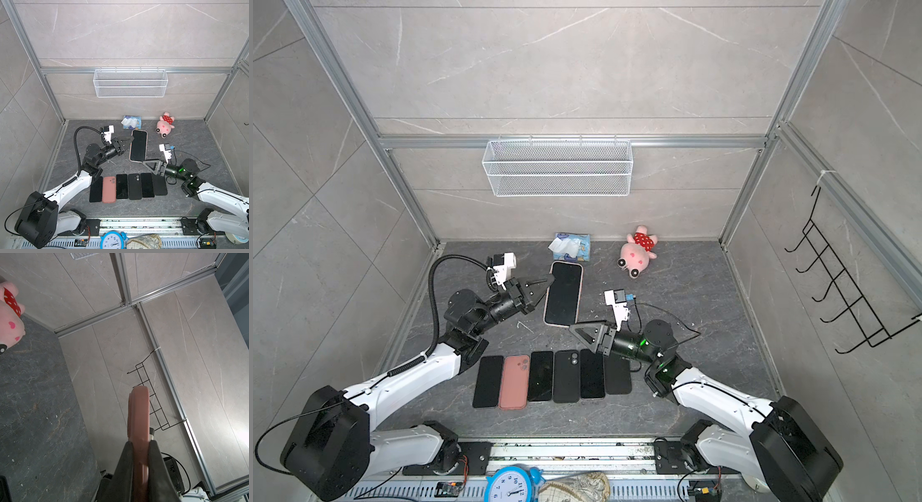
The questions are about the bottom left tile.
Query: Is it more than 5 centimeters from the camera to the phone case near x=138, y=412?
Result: Yes.
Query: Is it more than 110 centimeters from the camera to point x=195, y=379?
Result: No.
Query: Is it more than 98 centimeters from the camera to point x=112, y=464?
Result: No.
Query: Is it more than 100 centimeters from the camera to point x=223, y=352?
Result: No.
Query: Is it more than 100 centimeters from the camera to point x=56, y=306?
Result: No.
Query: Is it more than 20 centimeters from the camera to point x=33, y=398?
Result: Yes.
